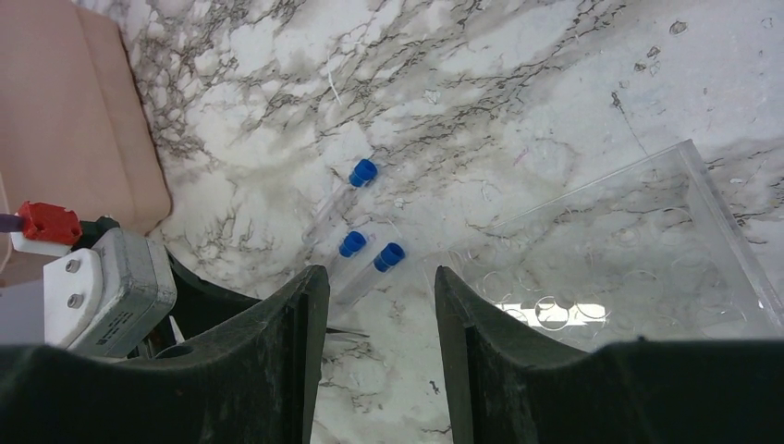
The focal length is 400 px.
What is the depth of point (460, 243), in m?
0.238
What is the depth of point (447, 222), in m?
0.242
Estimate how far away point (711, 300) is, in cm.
17.2
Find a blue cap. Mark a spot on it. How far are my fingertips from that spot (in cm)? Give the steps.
Where the fingertips would meet: pixel (380, 275), depth: about 14.9 cm
Blue cap: pixel (363, 175), depth: about 26.3 cm
Ahead = object depth - fingertip depth = 26.3 - 14.9 = 11.4 cm
Right of the fingertips: about -1.5 cm
Down from the fingertips: about -5.1 cm
Total distance = sqrt(ahead^2 + right^2 + down^2) = sqrt(11.4^2 + (-1.5)^2 + (-5.1)^2) = 12.6 cm
